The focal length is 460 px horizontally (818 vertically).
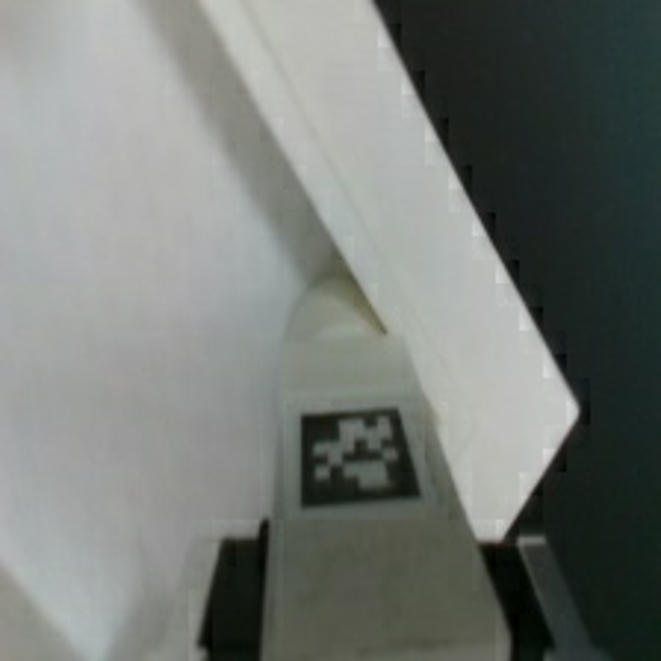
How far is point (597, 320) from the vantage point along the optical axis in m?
0.150

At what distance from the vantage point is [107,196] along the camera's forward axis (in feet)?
0.442

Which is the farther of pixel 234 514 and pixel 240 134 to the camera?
pixel 234 514

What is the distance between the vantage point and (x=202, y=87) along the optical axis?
0.427 feet

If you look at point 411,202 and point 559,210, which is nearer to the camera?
point 411,202

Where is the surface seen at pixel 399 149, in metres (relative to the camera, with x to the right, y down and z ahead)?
(0.015, -0.023, 0.109)

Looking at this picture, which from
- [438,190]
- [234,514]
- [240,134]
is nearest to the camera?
[438,190]

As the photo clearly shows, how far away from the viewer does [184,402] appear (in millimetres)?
147

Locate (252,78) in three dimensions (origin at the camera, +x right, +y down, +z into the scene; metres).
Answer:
(-0.019, -0.031, 0.104)

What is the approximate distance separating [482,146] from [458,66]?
0.015m

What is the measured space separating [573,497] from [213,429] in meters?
0.122

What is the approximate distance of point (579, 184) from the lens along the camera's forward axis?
14.2 cm

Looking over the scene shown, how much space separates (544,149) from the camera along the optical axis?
0.458ft

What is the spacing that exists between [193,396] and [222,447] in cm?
1.3

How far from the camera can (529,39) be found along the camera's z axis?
0.134 metres

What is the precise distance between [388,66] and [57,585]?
0.470 feet

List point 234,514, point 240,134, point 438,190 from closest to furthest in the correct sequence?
point 438,190
point 240,134
point 234,514

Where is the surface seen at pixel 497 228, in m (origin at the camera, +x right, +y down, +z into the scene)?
(0.050, -0.017, 0.143)

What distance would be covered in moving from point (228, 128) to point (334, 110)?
0.040m

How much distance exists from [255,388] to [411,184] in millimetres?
64

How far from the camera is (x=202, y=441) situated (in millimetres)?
149

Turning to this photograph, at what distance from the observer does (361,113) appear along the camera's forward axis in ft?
0.350

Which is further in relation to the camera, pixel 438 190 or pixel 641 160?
pixel 641 160
